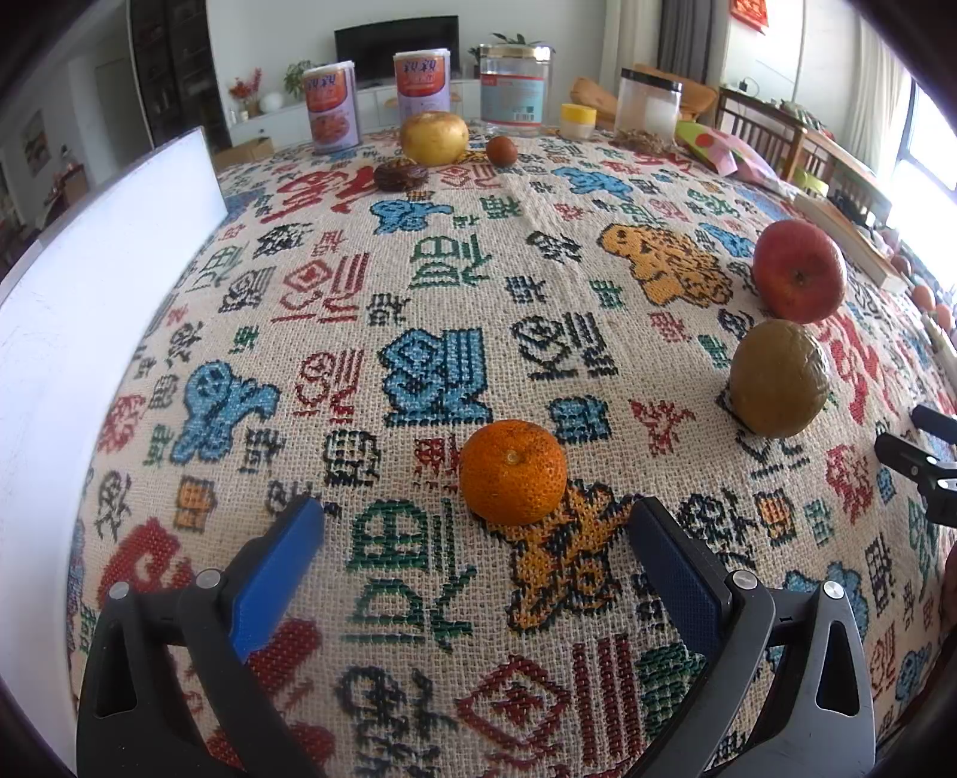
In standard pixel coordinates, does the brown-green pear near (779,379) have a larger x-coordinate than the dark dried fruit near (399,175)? Yes.
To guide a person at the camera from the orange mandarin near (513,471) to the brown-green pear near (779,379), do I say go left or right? Right.
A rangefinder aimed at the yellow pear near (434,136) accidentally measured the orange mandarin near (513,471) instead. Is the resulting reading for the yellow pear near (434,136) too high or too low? Too low.
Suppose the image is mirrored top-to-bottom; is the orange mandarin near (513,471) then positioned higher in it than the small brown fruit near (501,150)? Yes.
